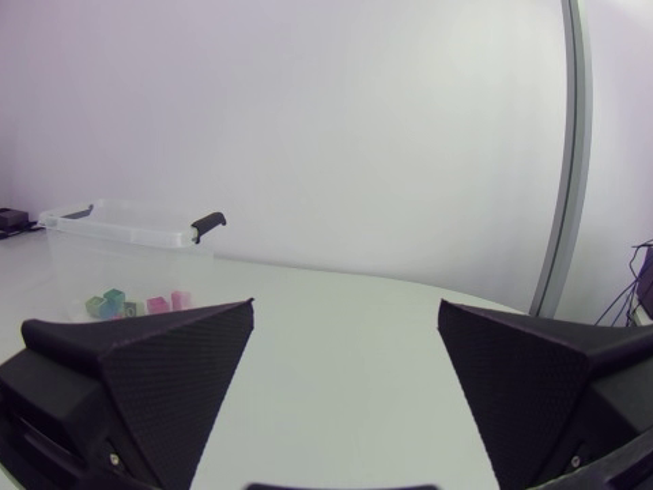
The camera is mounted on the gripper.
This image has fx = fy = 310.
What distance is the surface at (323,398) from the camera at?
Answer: 35 cm
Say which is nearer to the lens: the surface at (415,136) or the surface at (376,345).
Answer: The surface at (376,345)
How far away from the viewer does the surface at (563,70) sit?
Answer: 64 cm
